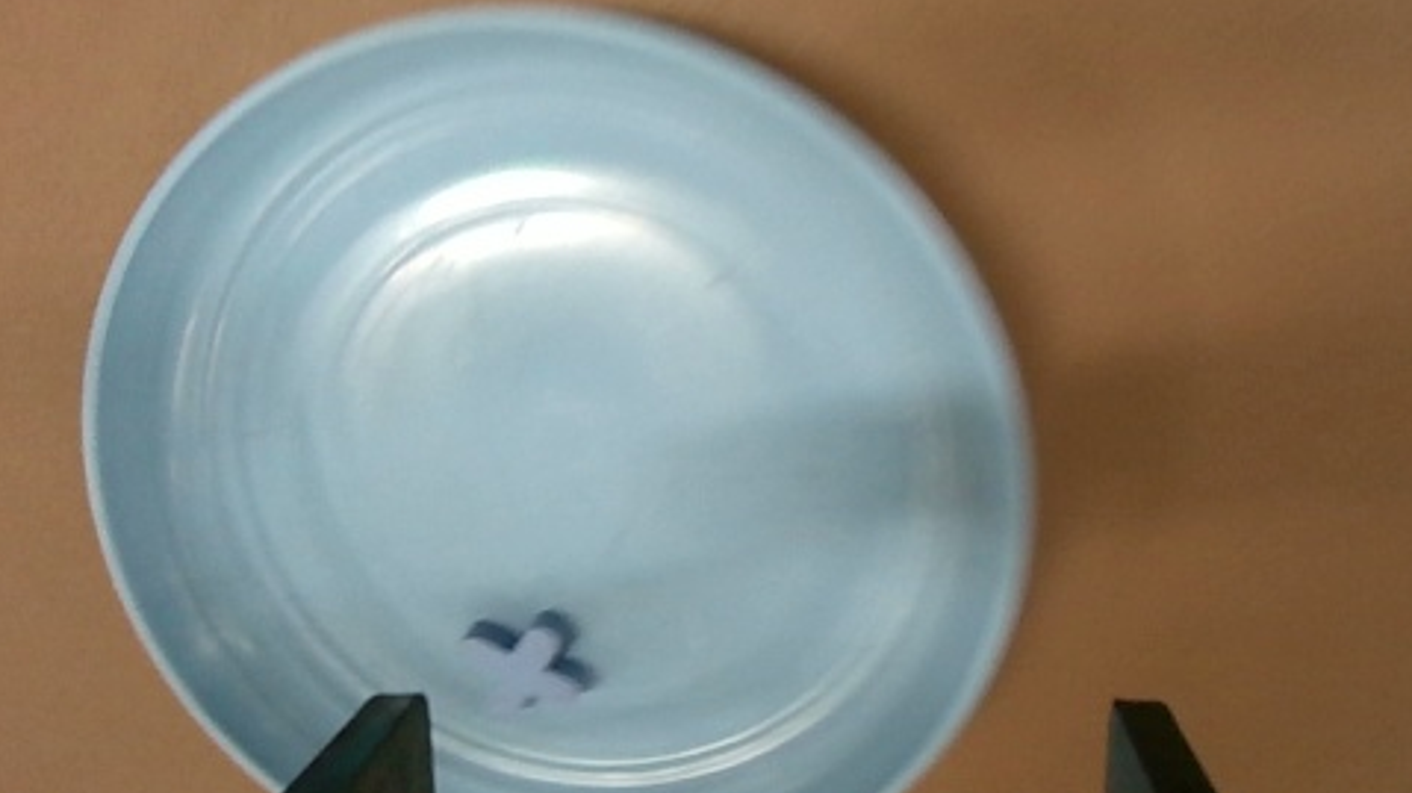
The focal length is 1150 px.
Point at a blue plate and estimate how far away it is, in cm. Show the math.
Location: (243, 349)
Edges: (134, 218), (986, 688)
Span in pixels = sqrt((986 - 134)^2 + (688 - 218)^2) = 973 px
Real span: about 19.7 cm
Distance = focal length * real span / span in pixels = 1150 * 19.7 / 973 = 23.3 cm
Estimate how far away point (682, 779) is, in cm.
27.1
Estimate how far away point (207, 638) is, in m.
0.259
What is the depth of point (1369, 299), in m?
0.241
